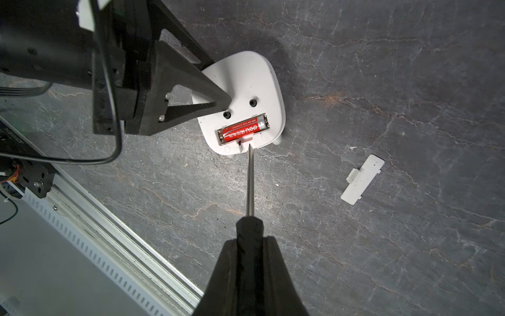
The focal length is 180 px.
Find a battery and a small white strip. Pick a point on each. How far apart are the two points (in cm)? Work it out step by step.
Battery: at (255, 124), depth ≈ 18.5 cm
Small white strip: at (360, 178), depth ≈ 19.9 cm
Difference across the image ≈ 13.1 cm
Depth difference = 19.9 - 18.5 = 1.4 cm
Total distance = √(difference across the image² + depth difference²) = √(13.1² + 1.4²) = 13.2 cm
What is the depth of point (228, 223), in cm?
25.4
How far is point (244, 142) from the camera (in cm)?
19.6
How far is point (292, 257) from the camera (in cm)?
24.0
